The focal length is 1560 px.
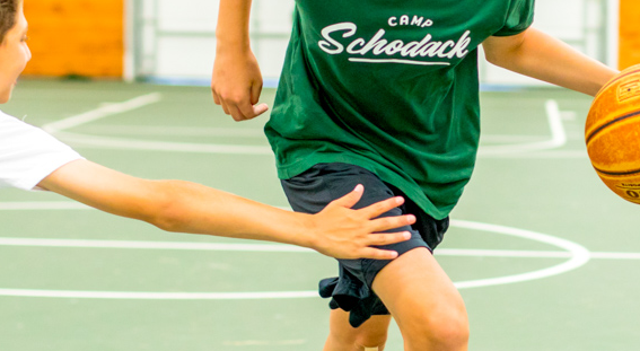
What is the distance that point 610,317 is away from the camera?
5252 mm

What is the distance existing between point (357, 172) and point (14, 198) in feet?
17.1

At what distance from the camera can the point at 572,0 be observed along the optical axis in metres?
17.2

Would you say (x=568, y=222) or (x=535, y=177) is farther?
(x=535, y=177)

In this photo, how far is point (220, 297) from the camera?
5493mm

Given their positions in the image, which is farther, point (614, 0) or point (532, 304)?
point (614, 0)

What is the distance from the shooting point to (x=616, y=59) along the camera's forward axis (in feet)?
55.9

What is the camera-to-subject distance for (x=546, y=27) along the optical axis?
17138mm

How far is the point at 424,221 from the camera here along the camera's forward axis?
10.7 ft

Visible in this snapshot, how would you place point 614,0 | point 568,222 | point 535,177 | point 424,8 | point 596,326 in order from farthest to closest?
point 614,0, point 535,177, point 568,222, point 596,326, point 424,8

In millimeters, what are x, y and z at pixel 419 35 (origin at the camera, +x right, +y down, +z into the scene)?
(198, -279, 3098)

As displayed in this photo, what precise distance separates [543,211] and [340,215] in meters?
5.19

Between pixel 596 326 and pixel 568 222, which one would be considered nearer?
pixel 596 326

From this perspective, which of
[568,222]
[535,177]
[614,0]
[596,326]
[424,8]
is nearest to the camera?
[424,8]

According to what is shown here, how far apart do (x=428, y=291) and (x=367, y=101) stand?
0.55 m

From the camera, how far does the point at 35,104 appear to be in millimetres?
13762

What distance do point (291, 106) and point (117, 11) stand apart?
47.0ft

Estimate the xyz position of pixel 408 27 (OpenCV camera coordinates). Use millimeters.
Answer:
(175, -295, 3096)

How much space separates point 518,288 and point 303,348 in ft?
4.13

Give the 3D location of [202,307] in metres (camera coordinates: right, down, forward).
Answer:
(-0.40, 0.45, 5.32)

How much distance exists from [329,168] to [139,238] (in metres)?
3.75

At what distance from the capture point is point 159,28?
17.3 metres

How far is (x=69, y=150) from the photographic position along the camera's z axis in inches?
98.0
